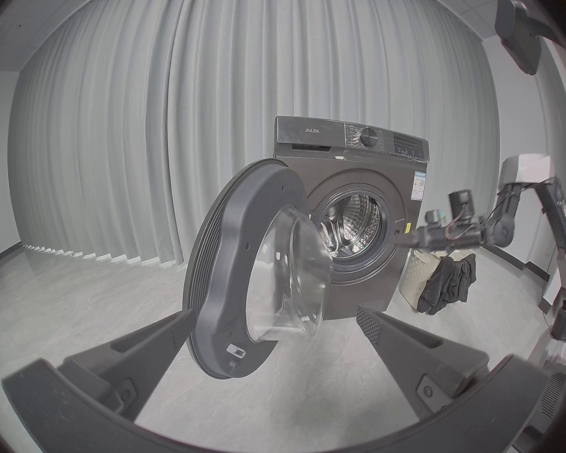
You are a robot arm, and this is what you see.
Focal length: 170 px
Relative to the camera, the spot at x=220, y=297 sits at a depth of 18.1 centimetres.
The real-world distance between the spot at x=278, y=315 and the open door at pixel x=240, y=269 is approximately 10.3 centimetres.
Looking through the camera, the basket at pixel x=412, y=281 is about 83.1 centimetres away.
